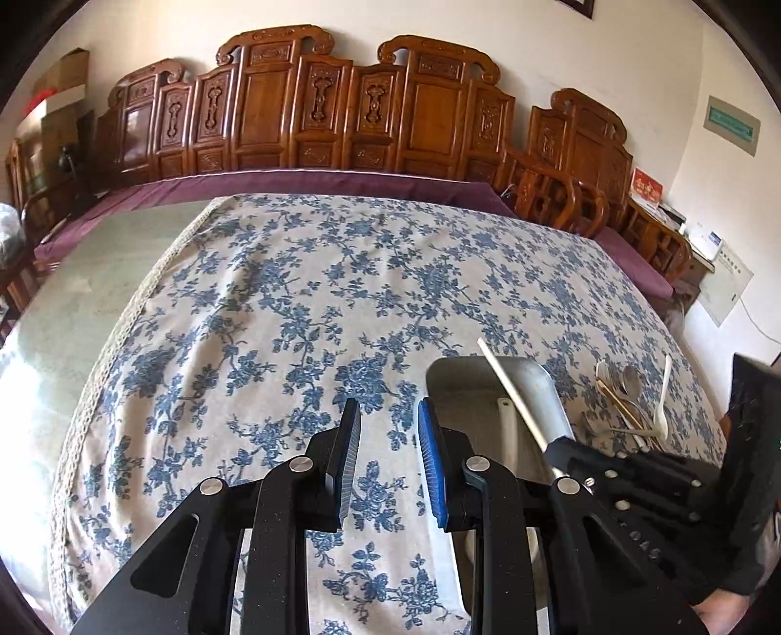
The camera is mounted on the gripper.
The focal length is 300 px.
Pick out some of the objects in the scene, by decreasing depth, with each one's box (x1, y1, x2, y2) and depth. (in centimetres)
1. purple seat cushion: [35, 169, 515, 262]; 102.8 cm
2. carved wooden sofa: [527, 88, 692, 297]; 101.3 cm
3. purple seat cushion: [594, 227, 673, 299]; 94.5 cm
4. metal spoon: [621, 365, 642, 402]; 32.2 cm
5. blue floral tablecloth: [49, 195, 724, 635]; 29.6 cm
6. gray metal tray: [426, 356, 574, 611]; 27.8 cm
7. white plastic spoon: [497, 397, 518, 476]; 26.8 cm

